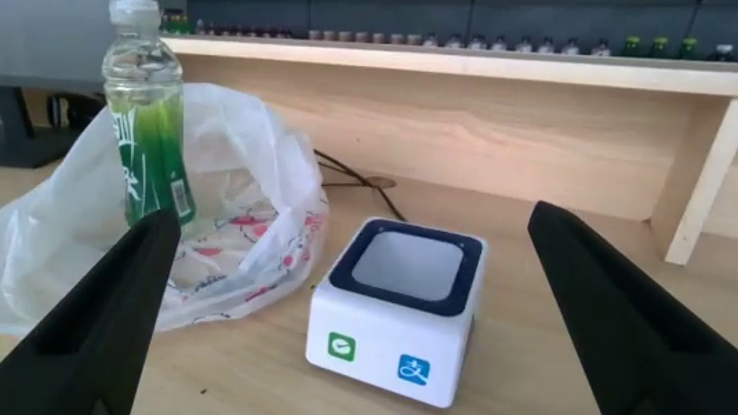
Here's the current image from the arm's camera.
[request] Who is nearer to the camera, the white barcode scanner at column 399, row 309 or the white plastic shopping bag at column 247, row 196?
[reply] white barcode scanner
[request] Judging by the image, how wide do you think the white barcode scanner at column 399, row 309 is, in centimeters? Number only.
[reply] 9.7
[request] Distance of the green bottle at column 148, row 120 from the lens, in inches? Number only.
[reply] 16.1
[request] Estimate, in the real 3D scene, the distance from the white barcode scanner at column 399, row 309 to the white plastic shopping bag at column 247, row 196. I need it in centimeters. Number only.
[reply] 31.8
